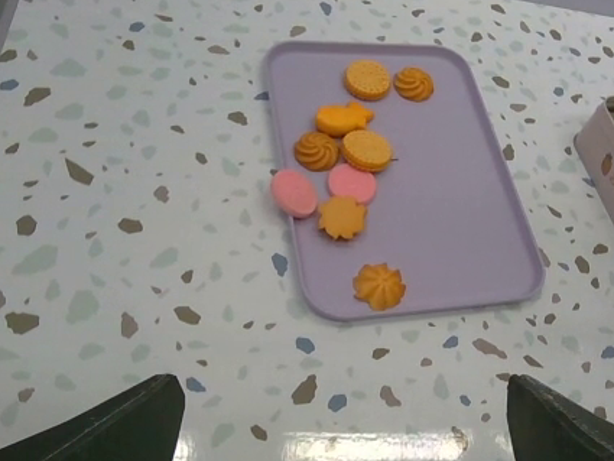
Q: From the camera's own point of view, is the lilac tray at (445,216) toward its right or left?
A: Right
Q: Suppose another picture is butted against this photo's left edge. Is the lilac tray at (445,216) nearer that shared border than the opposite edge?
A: No
